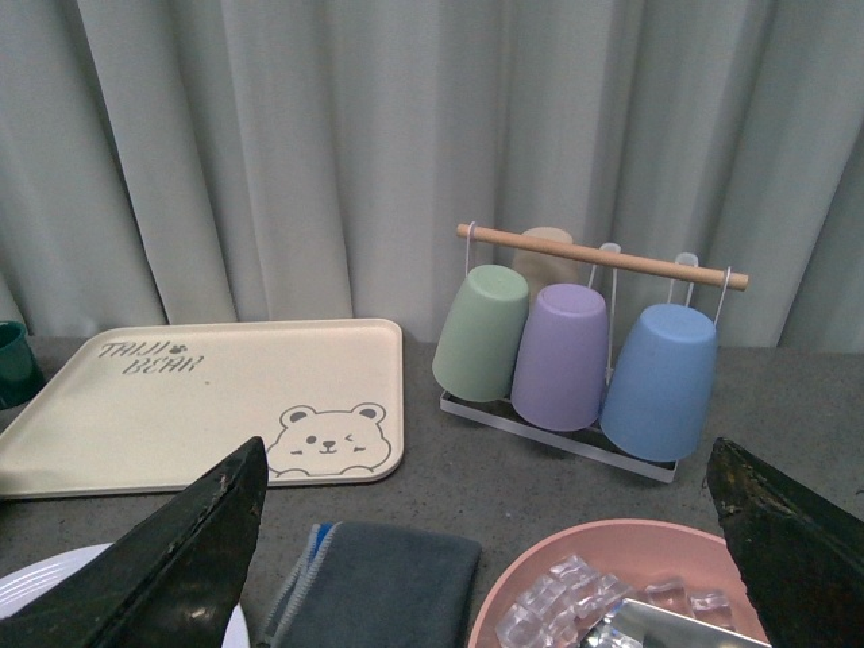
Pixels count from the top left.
Prompt: Based on the hand-eye camera, up or down to aim at the plate at pixel <31, 581>?
Response: Needs to go down.

Prompt: Along the gripper's pointing direction, would the plate at pixel <31, 581> lie beyond a 8 centimetres advance? Reply YES or NO.
Response: YES

Prompt: What's the lateral misalignment of the plate at pixel <31, 581> relative to the jaws? [centimetres]
Response: Maybe 28.4 centimetres to the left.

